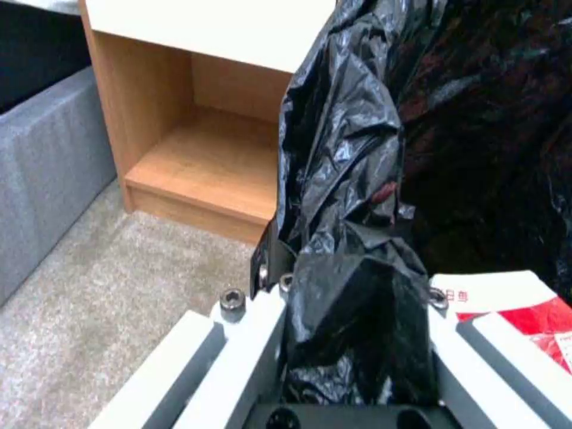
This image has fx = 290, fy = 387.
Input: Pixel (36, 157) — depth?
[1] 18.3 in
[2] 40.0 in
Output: 1
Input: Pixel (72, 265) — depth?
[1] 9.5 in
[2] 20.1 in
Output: 2
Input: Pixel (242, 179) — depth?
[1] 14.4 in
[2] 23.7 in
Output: 2
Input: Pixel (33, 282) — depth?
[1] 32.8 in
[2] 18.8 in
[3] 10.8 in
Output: 2
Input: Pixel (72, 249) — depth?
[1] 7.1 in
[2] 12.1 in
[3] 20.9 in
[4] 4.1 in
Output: 3
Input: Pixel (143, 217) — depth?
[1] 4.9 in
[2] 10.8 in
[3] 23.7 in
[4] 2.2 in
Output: 3
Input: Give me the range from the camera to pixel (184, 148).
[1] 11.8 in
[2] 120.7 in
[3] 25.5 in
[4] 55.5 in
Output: 3
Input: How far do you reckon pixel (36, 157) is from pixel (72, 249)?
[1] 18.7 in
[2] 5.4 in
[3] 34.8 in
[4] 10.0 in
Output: 2
